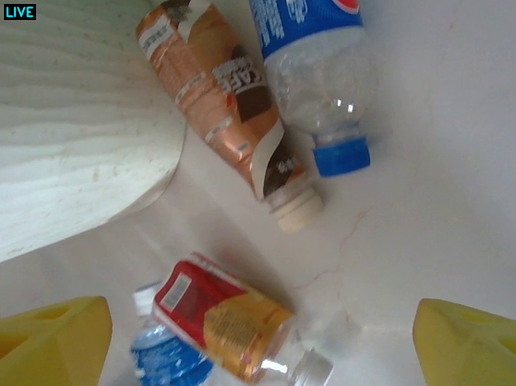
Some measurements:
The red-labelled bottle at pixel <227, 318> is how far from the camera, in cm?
That's 24.6cm.

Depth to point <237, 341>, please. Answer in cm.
Maybe 23.9cm.

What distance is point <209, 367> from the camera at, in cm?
The depth is 31.3cm.

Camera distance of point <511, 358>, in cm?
I'd say 6.3cm.

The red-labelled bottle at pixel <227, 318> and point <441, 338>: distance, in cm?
roughly 18.2cm

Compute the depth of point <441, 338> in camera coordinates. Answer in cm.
8.2cm from the camera.

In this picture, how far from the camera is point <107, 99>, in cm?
I'd estimate 23.2cm.

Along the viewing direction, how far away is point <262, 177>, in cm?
22.6cm, roughly.

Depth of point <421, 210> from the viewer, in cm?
Its depth is about 21.2cm.

